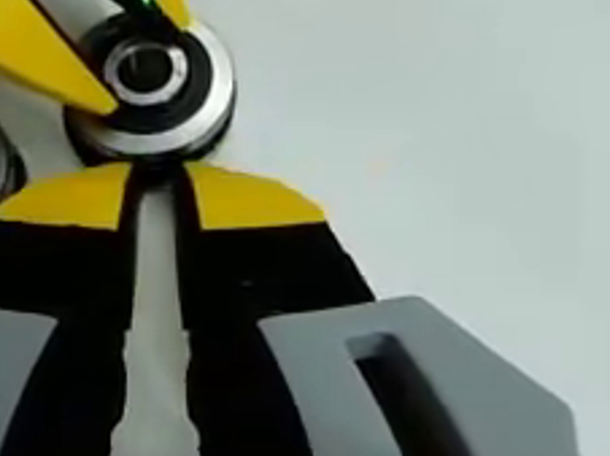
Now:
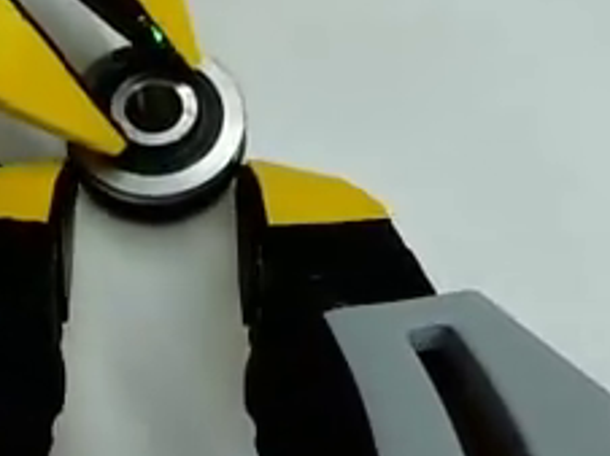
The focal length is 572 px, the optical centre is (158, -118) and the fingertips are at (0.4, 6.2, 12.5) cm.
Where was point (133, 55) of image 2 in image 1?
[126, 20]
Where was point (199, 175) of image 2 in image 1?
[189, 133]
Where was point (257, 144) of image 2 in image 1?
[245, 102]
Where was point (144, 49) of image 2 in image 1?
[134, 14]
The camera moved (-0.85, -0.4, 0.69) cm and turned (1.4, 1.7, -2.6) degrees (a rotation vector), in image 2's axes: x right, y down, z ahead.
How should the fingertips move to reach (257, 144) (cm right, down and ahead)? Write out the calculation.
Match in image 1: (245, 102)
Lens distortion: too large to triangulate
Depth ≈ 13.4 cm
Right of the camera ≈ 2.5 cm
Down from the camera ≈ 6.7 cm
From the fingertips = (right, down, depth) - fingertips = (2.5, 6.7, 13.4) - (0.4, 6.2, 12.5) = (2.1, 0.5, 0.9) cm
If I closed now, would that point be between the fingertips? maybe
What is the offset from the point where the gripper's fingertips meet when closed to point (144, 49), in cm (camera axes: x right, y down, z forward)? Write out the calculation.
Match in image 1: (134, 14)
Lens distortion: small
Without the rotation = (134, 14) rotated by (-1.4, -1.7, 2.6) degrees = (110, 27)
Shift in x = 110 - 144 = -34 px
Pixels from centre = 110 - 158 = -48 px
Depth = (focal length * move right - pixels from centre * move ahead) / shift = (572 * (-0.85) - (-48) * 0.69) / (-34) = (-486.2 - (-33.12)) / (-34) = -453.08 / (-34) = 13.3 cm
Right of the camera = (x - centre x) * depth / focal length = (144 - 158) * 13.3 / 572 = -0.3 cm
Down from the camera = (y - centre y) * depth / focal length = (49 - (-118)) * 13.3 / 572 = 3.9 cm
From the fingertips = (right, down, depth) - fingertips = (-0.3, 3.9, 13.3) - (0.4, 6.2, 12.5) = (-0.7, -2.3, 0.8) cm
If I closed now, would that point be between the fingertips? no
